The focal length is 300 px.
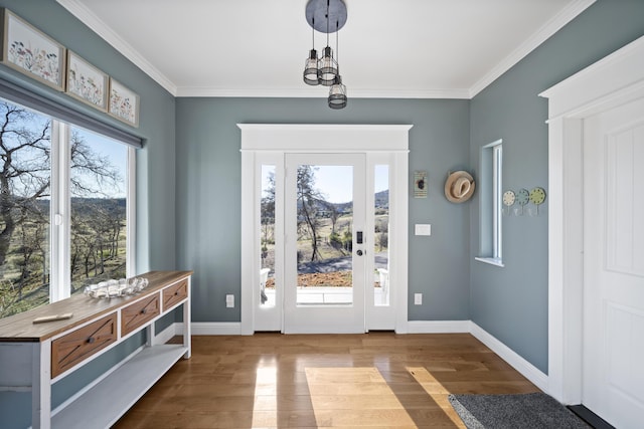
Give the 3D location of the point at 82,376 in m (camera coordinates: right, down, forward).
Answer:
(-1.62, 1.09, 2.04)

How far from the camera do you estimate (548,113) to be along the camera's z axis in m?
2.13

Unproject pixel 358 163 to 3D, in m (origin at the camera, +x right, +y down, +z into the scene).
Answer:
(0.40, -0.55, 3.27)

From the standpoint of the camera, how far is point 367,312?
329cm

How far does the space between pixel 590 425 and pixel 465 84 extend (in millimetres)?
2937

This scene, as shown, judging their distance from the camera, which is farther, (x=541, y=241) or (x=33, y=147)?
(x=541, y=241)

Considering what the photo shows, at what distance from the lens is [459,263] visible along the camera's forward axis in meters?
3.30

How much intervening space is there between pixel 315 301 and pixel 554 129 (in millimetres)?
2566

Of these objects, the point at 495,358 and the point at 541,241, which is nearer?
the point at 541,241

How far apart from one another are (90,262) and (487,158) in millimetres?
3622

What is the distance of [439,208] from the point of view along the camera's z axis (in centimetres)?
328

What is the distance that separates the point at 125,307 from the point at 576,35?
3.32 metres

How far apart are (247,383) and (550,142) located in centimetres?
283

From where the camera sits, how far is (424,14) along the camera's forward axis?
6.63 feet

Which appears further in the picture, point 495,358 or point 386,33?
point 495,358

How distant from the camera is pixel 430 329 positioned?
10.8 ft

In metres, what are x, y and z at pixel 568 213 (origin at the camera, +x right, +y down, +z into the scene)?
(1.63, -0.01, 2.00)

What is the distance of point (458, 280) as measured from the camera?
10.8ft

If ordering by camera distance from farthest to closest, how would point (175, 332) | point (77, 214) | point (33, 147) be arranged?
point (175, 332), point (77, 214), point (33, 147)

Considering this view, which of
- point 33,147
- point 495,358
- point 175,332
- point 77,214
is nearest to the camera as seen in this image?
point 33,147

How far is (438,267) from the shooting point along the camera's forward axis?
329cm

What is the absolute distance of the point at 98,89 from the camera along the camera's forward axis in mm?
2127

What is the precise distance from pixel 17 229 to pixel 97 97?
997 millimetres
